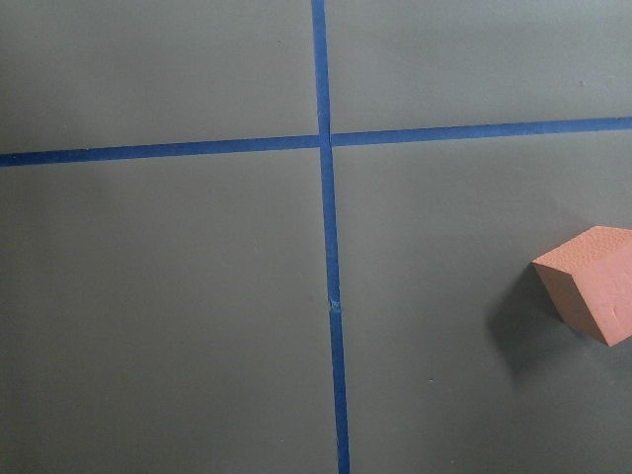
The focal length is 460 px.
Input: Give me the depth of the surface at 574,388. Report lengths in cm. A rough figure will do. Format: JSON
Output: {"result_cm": 39}
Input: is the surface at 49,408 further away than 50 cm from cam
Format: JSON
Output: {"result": false}
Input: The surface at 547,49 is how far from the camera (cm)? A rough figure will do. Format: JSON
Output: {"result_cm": 36}
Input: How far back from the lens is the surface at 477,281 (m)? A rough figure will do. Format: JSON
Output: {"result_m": 0.38}
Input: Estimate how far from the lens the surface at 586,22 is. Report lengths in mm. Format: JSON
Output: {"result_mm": 359}
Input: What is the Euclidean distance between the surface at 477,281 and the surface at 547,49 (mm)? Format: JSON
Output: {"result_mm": 192}
